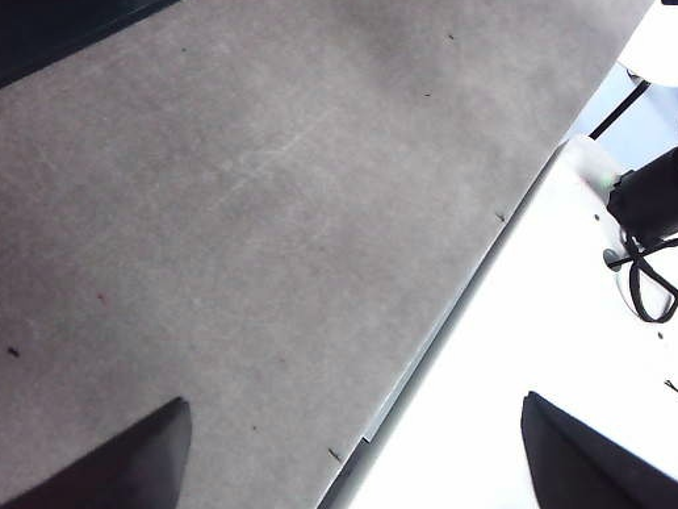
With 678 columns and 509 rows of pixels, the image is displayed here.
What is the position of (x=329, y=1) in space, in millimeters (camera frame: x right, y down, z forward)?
(-7, -182, 438)

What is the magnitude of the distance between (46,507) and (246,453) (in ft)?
0.71

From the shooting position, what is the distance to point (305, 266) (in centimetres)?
34.4

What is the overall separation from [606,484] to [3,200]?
0.28m

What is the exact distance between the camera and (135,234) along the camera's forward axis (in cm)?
30.6

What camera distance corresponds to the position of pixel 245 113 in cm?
36.5

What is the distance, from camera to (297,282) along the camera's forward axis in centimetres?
33.8

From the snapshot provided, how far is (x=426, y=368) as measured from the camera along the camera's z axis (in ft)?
1.17

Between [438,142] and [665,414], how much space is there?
0.862 feet

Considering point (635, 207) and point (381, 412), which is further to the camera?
point (635, 207)

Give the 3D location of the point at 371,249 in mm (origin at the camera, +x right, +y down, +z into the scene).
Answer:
(20, -3, 371)

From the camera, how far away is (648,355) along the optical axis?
45.1cm

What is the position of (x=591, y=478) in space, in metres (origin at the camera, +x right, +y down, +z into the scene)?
(0.038, 0.034, 0.088)

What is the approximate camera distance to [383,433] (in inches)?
12.97

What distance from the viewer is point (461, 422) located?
35.2cm

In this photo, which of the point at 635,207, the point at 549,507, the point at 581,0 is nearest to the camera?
the point at 549,507

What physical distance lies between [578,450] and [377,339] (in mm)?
256

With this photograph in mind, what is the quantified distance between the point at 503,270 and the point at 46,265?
0.28 meters

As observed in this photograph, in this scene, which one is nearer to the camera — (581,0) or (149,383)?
(149,383)

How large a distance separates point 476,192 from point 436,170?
0.04 m

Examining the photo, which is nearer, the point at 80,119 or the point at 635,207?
the point at 80,119

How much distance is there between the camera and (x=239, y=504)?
0.28 m

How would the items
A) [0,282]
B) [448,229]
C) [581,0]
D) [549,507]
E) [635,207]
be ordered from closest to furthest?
[549,507]
[0,282]
[448,229]
[635,207]
[581,0]
